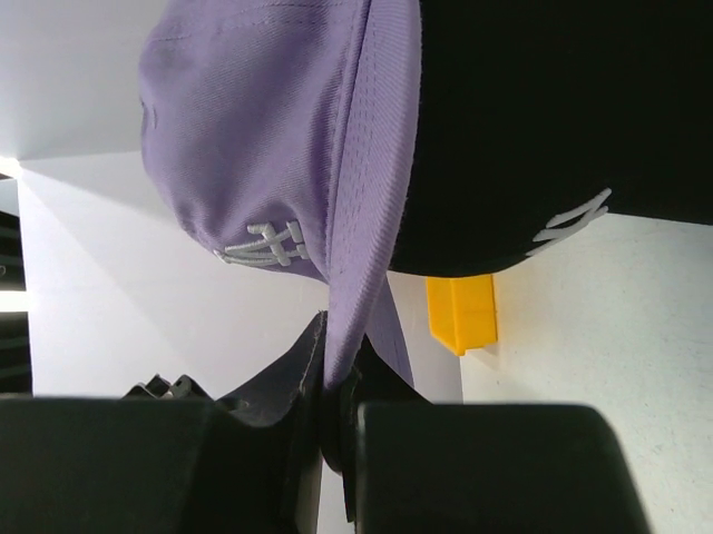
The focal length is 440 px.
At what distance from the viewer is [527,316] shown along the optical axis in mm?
523

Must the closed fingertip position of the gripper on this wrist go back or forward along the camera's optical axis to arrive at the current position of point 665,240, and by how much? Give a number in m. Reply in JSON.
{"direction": "forward", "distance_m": 0.128}

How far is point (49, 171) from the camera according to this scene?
0.988 m

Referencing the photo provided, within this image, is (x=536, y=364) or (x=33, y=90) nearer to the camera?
(x=536, y=364)

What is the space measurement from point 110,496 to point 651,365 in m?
0.353

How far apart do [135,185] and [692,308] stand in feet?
3.386

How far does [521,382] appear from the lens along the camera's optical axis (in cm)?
55.7

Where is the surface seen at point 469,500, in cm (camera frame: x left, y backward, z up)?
(-0.8, -2.9, -1.5)

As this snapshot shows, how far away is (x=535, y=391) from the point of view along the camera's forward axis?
0.513 metres

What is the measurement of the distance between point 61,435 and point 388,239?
6.7cm

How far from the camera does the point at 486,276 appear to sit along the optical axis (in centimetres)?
64.0

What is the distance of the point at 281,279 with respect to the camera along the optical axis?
968 mm

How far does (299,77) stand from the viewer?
0.127 metres

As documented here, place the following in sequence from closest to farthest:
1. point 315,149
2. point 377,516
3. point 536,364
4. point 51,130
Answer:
1. point 377,516
2. point 315,149
3. point 536,364
4. point 51,130

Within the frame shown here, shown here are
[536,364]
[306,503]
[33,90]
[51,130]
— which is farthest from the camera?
[51,130]

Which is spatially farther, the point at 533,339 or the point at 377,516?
the point at 533,339

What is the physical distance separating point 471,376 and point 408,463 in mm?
835

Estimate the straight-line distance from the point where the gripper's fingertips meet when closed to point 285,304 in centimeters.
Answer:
83.4

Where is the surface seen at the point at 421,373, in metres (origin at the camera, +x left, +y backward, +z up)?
(-0.143, -0.965, -0.220)

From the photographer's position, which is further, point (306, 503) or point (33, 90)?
point (33, 90)

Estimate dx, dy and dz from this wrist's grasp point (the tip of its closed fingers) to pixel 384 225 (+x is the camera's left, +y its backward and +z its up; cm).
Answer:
(-1.2, 6.0, 2.6)

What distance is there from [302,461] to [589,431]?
0.042 m

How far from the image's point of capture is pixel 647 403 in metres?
0.307

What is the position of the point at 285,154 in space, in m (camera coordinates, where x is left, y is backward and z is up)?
(0.022, -0.137, 0.038)

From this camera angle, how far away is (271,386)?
0.084 metres

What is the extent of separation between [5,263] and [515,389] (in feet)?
10.012

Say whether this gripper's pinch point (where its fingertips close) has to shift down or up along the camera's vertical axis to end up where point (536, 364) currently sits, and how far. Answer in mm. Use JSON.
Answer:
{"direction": "down", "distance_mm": 89}
